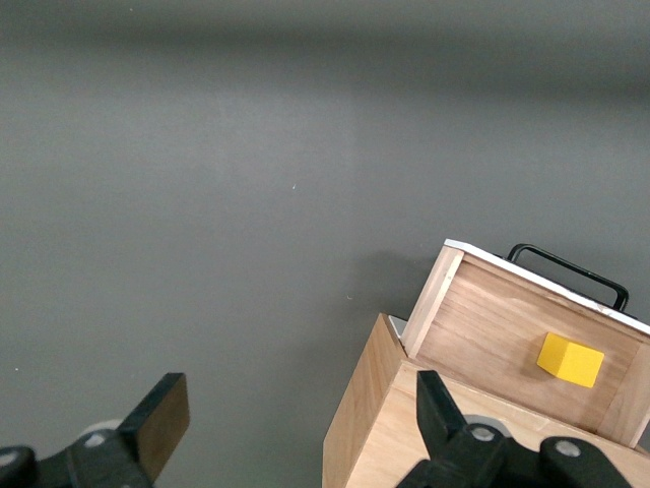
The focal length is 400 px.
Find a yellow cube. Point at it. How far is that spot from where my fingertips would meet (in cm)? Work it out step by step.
Where the fingertips would meet: at (303, 397), depth ≈ 16.4 cm
Yellow cube: at (572, 361), depth ≈ 49.7 cm
Forward = object depth - fingertip depth = 49.7 - 16.4 = 33.3 cm
Right of the fingertips ≈ 32.1 cm
Down from the fingertips ≈ 8.2 cm
Total distance = √(forward² + right² + down²) = √(33.3² + 32.1² + 8.2²) = 47.0 cm
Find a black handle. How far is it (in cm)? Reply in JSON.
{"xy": [622, 292], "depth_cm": 51.2}
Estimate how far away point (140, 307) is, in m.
0.671
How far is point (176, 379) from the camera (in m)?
0.143
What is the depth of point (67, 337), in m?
0.680
